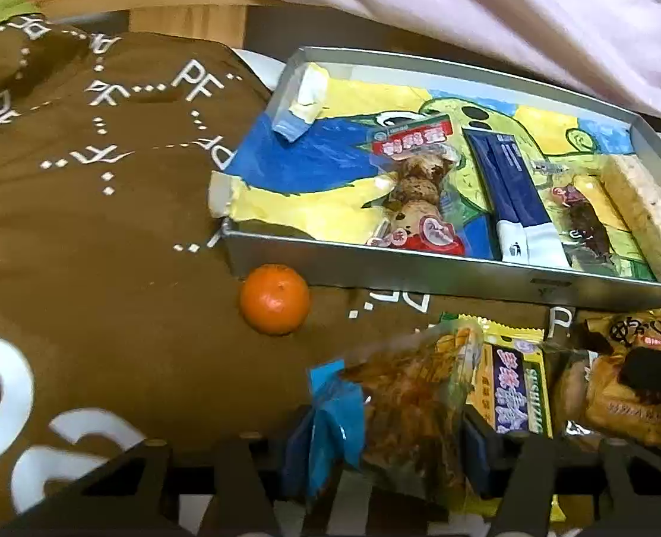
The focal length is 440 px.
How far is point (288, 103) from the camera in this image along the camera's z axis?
1.062ft

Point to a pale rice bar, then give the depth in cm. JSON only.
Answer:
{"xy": [649, 211], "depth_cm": 25.1}

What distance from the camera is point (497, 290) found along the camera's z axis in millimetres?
218

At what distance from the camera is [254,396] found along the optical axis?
0.169 metres

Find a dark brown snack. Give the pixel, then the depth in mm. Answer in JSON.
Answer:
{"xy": [583, 224], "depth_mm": 259}

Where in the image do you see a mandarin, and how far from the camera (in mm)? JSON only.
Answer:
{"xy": [275, 300], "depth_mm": 199}

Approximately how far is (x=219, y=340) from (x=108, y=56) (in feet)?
0.782

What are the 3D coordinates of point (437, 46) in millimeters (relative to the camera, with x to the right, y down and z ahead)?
(96, -216, 376)

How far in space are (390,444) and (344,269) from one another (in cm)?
10.4

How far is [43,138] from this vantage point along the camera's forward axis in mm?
215

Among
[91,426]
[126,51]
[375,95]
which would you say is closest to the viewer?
[91,426]

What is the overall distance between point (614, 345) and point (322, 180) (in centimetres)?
20.2

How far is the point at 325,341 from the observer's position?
0.208 metres

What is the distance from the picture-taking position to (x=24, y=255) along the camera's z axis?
0.161 m

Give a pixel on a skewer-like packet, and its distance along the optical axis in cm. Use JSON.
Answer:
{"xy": [417, 188], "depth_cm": 25.1}

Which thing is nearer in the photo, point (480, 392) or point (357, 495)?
point (357, 495)

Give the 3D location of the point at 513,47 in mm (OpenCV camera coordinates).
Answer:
(164, -214, 353)

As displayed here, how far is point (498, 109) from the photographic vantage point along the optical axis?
1.225ft

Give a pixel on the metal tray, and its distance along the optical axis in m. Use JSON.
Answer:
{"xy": [441, 278], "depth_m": 0.216}

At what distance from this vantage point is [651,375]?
0.148m

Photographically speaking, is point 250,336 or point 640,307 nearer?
point 250,336

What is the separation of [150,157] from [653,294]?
307mm

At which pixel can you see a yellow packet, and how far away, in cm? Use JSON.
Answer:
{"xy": [513, 379], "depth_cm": 18.4}
